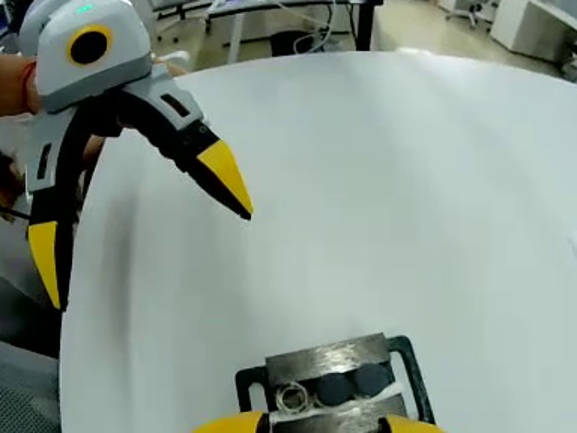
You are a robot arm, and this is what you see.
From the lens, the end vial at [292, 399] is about 0.168 m away.
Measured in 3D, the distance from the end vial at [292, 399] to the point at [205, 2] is 4.468 m.
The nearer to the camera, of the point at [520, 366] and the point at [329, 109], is the point at [520, 366].
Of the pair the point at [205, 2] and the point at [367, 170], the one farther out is the point at [205, 2].
